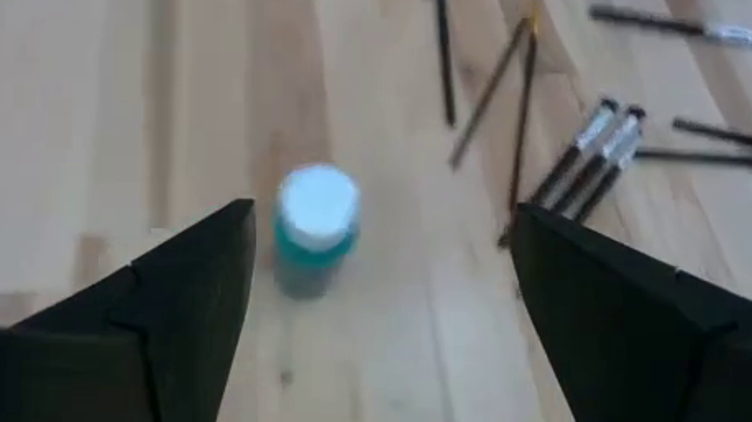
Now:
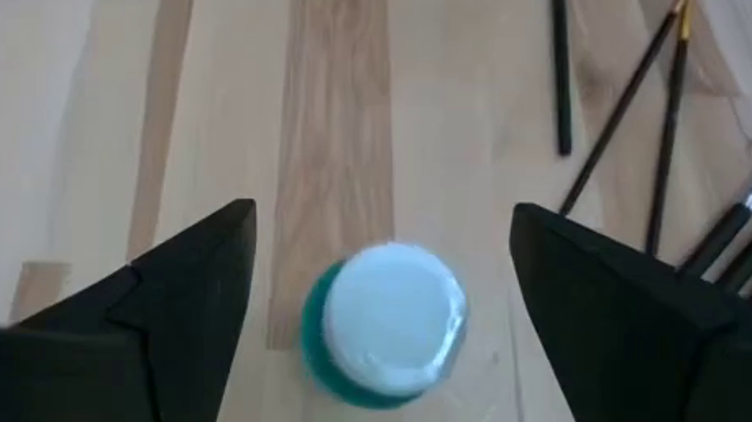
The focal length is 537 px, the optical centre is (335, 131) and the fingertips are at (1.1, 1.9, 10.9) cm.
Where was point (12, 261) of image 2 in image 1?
[66, 236]
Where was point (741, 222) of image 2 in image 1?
[575, 158]
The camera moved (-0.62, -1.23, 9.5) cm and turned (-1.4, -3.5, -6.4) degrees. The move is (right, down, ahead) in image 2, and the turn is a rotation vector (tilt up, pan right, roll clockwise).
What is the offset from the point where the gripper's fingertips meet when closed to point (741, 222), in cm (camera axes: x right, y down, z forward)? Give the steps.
Same point in image 1: (575, 158)
Lens distortion: small
Without the rotation = (575, 158) rotated by (1.4, 3.5, 6.4) degrees = (611, 175)
Parallax in x = 611 - 741 = -130 px
Pixels from centre = 611 - 335 = 276 px
Depth = (focal length * move right - pixels from centre * move ahead) / parallax = (537 * (-0.62) - 276 * 9.5) / (-130) = (-332.94 - 2622) / (-130) = -2954.94 / (-130) = 22.7 cm
Right of the camera ~ 17.4 cm
Down from the camera ~ 3.9 cm
Offset = (right, down, depth) - fingertips = (17.4, 3.9, 22.7) - (1.1, 1.9, 10.9) = (16.3, 2.0, 11.8) cm
Between the fingers? no
